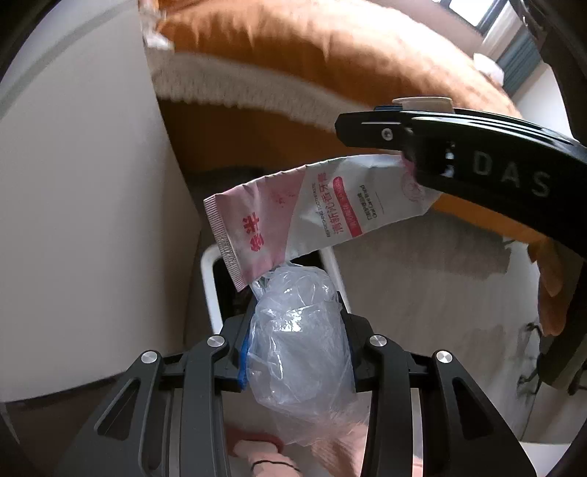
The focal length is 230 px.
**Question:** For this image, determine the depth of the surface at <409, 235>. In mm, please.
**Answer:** 764

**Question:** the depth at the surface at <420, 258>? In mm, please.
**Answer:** 742

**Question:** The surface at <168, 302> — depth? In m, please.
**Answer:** 0.378

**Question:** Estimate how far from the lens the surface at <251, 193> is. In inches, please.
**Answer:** 4.4

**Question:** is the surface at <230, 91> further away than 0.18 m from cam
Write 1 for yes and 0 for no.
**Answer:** 1

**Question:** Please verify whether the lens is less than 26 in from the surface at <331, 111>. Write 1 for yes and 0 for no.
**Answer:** 1

